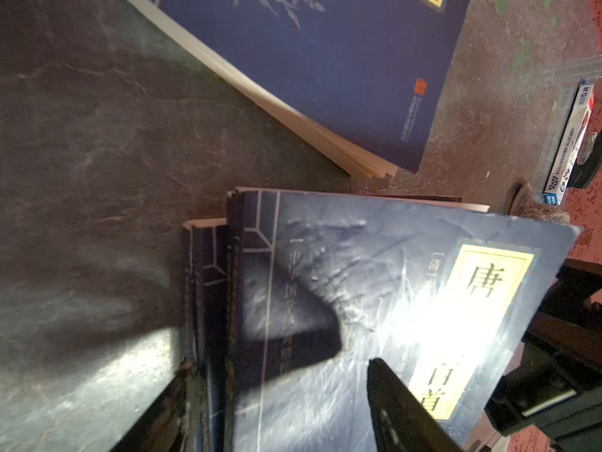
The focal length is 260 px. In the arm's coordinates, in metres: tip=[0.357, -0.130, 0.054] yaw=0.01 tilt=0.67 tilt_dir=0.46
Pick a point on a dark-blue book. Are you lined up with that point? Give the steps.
Dark-blue book: at (411, 283)
Going straight down, the gripper lands at: (285, 372)
Gap right in the image ≈ 0.047 m
Gap up in the image ≈ 0.028 m
Image right, in the arm's axes = (cos(yaw), sin(yaw)) = (cos(0.01), sin(0.01)) = (1.000, 0.010)
Image up, in the arm's axes = (-sin(yaw), cos(yaw)) = (-0.010, 1.000)
Move = gap right × image right + gap up × image up = 0.047 × (1.000, 0.010) + 0.028 × (-0.010, 1.000) = (0.047, 0.028) m
Target = tip + move = (0.357, -0.130) + (0.047, 0.028) = (0.404, -0.102) m
Distance to move = √(0.047² + 0.028²) = 0.055 m
Lined up (within 0.02 m)? 0.055 ≥ 0.02, so no
